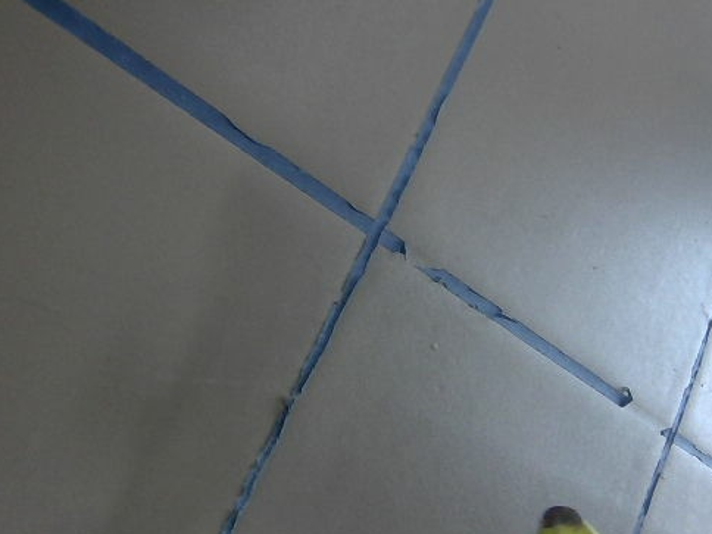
Measured from the camera, is the surface at (x=200, y=349) farther than the surface at (x=22, y=19)?
Answer: Yes
Which one is closer up, the surface at (x=553, y=447) or the surface at (x=314, y=368)?
Answer: The surface at (x=314, y=368) is in front.
What distance separates the surface at (x=565, y=74) from the camera?
Answer: Somewhere near 18.8 inches.
What is the depth value of the surface at (x=637, y=296)?
Answer: It's 22.1 inches away.
Guess how far the surface at (x=406, y=417) is from the lens.
Answer: Maybe 16.9 inches.
